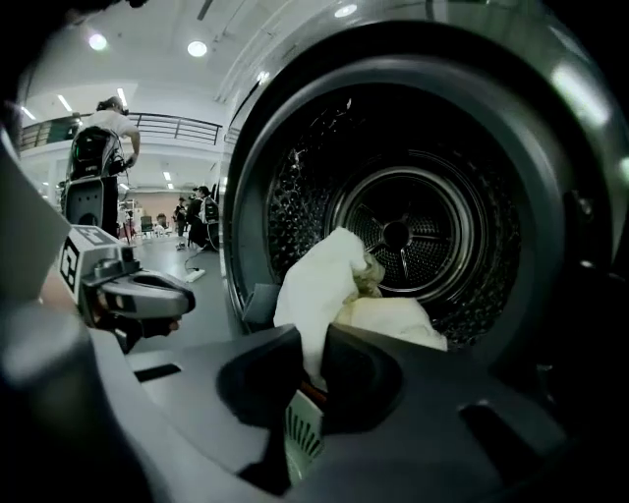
What's the camera's distance to pixel (299, 183)?
45.7 cm
How much distance separates the camera from pixel (390, 287)?
52.3 cm
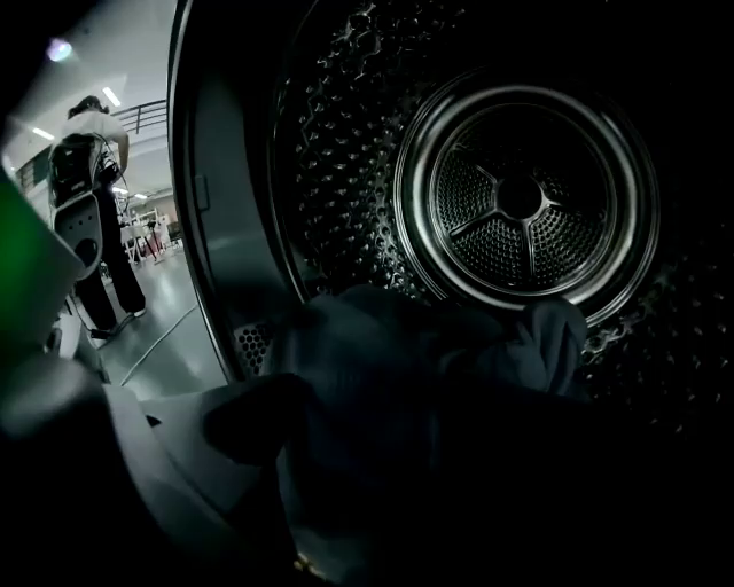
What's the camera's distance to pixel (459, 211)?
36.4 cm
How much distance separates the camera from pixel (335, 261)?
33.1 cm
